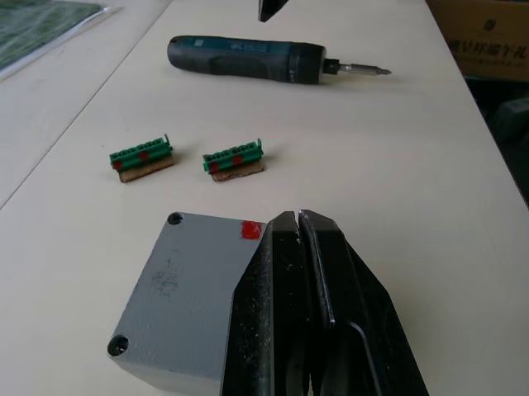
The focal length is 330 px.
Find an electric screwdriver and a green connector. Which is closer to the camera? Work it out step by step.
Electric screwdriver: pixel (278, 61), depth ≈ 31.2 cm
Green connector: pixel (223, 160), depth ≈ 24.5 cm
Depths: 24.5 < 31.2
Answer: green connector
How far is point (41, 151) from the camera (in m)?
0.271
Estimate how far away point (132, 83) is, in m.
0.338
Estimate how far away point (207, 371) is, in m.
0.116
